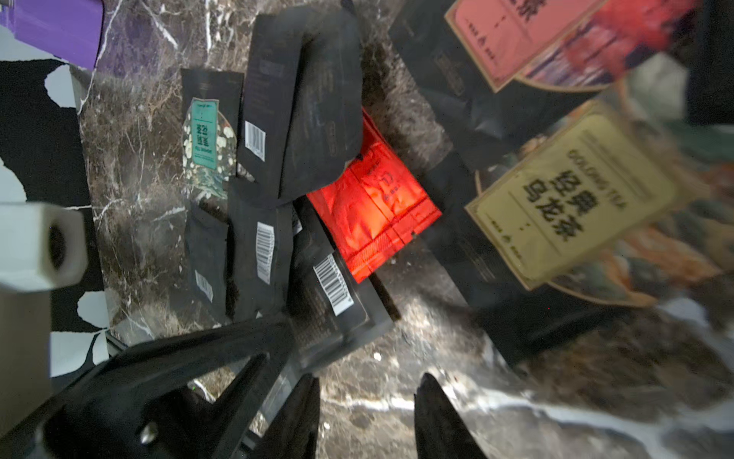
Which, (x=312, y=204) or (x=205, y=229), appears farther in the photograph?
(x=205, y=229)

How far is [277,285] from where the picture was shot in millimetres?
169

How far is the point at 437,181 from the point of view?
0.378 feet

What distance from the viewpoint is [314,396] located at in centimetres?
8.2

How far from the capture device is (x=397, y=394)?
0.463ft

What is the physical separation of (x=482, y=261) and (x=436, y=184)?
37mm

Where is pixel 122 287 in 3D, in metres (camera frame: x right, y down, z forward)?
(-0.363, 0.073, 0.387)

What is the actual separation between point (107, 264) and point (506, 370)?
0.56 metres

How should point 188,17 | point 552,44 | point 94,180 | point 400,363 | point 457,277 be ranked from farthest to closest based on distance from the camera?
point 94,180
point 188,17
point 400,363
point 457,277
point 552,44

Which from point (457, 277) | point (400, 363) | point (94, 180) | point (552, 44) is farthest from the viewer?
point (94, 180)

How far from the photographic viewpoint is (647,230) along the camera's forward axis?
81mm

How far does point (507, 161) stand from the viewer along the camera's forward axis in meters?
0.10

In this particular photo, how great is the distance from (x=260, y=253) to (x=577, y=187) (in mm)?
172

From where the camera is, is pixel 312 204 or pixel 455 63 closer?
pixel 455 63

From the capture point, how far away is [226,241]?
0.20 m

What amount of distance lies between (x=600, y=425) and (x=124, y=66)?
0.48m

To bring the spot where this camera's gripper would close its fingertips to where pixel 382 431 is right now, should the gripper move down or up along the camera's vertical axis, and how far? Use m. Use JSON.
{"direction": "down", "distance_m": 0.056}

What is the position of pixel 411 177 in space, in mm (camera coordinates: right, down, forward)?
(21, -23, 109)

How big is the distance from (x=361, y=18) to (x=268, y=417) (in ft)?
0.87

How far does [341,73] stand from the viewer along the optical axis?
118 mm

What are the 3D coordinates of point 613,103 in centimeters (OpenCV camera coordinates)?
(7.9, -3.9, 8.1)

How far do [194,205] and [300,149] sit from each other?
0.15m

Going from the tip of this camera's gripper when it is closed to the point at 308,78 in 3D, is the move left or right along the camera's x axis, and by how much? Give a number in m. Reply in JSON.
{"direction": "left", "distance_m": 0.028}

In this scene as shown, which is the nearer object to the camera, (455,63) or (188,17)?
(455,63)

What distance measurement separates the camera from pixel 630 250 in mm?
83

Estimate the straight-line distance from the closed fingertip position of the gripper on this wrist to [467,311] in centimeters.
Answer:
5.4

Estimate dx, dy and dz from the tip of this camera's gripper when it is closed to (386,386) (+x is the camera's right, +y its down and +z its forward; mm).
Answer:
(12, 29, 49)
